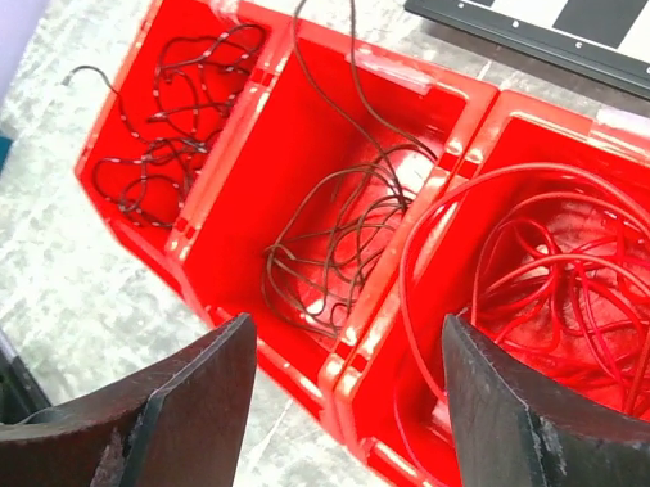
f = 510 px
For point [73, 104] and point [501, 206], how much farther from the camera is the first (cm)? Roughly is fine. Answer: 30
camera to point [614, 156] distance pls
Use cm. Roughly is fine. Answer: 17
Along the viewing direction, how far away is point [138, 48] (cm)? Roughly is fine. Answer: 32
Is it the case that point [486, 30] lies farther from the camera than point [54, 59]? (yes/no) Answer: no
How far away does point [221, 384] sit from the point where this was shot (cm)? Roughly is fine. Answer: 11
